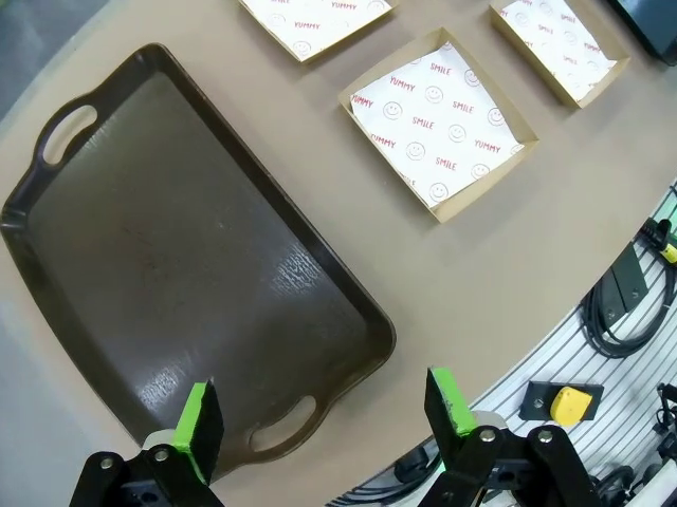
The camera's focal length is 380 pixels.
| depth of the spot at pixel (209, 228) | 34.5 cm |
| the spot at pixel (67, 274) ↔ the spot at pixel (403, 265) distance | 35.5 cm |
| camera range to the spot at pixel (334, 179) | 34.5 cm |
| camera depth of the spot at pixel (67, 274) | 35.0 cm |
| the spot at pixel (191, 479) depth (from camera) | 8.5 cm |
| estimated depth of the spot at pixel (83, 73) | 34.2 cm |
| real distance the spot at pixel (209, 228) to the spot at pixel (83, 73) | 25.8 cm |
